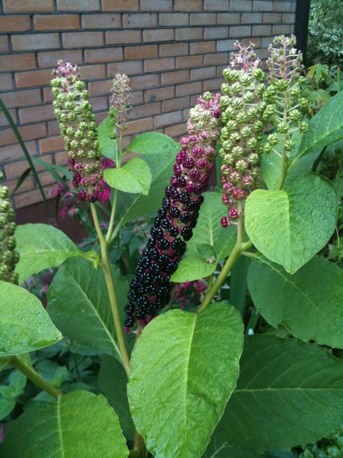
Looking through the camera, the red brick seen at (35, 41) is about 3.47 meters away.
